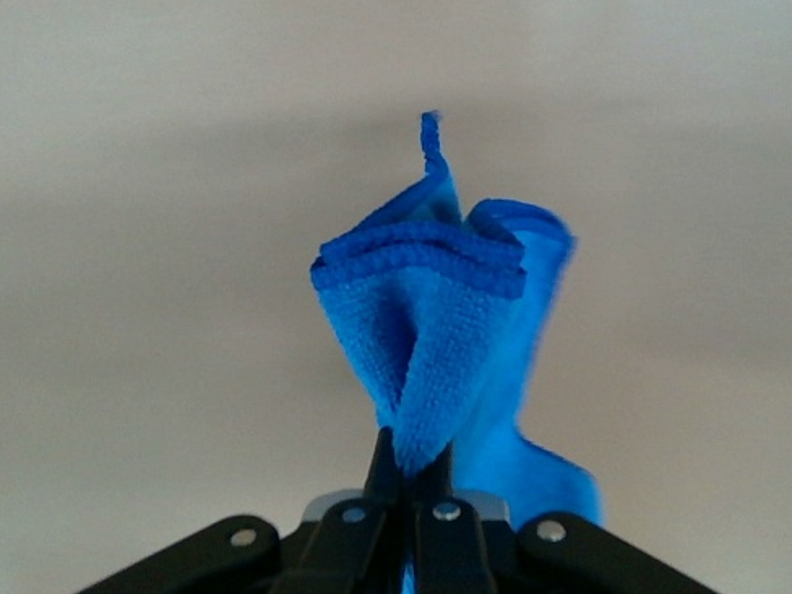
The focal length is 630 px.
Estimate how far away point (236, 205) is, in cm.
45.8
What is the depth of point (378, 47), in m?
0.407
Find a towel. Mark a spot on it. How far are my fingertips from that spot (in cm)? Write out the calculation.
Where the fingertips would meet: pixel (415, 461), depth ≈ 16.4 cm
Towel: pixel (437, 296), depth ≈ 14.7 cm
Forward = object depth − fingertip depth = 14.7 − 16.4 = -1.7 cm
Right of the fingertips ≈ 0.6 cm
Down from the fingertips ≈ -4.5 cm
Distance = √(forward² + right² + down²) = √((-1.7)² + 0.6² + (-4.5)²) = 4.8 cm
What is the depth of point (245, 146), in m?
0.443
